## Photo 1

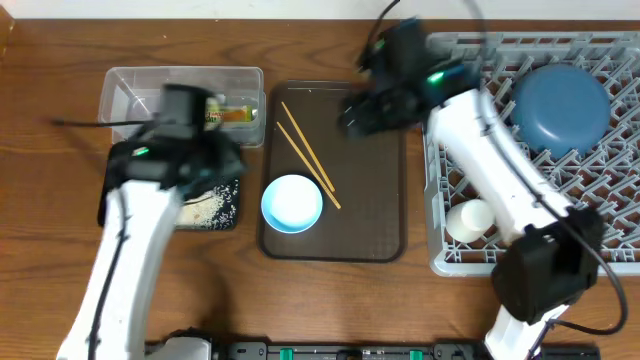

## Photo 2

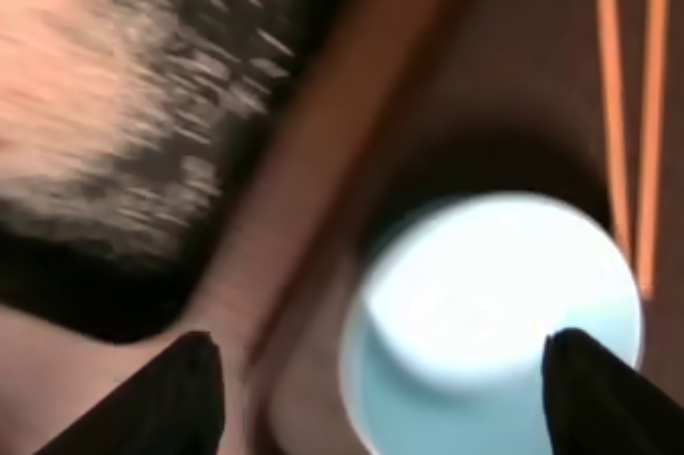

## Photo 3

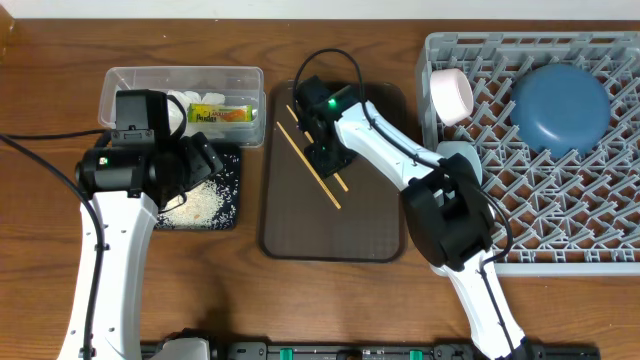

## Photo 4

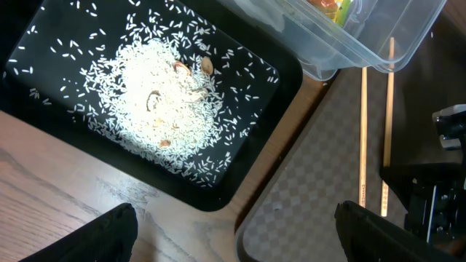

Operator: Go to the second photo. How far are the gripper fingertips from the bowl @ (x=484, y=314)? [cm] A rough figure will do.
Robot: 21
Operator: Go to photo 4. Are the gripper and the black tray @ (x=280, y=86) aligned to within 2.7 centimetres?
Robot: no
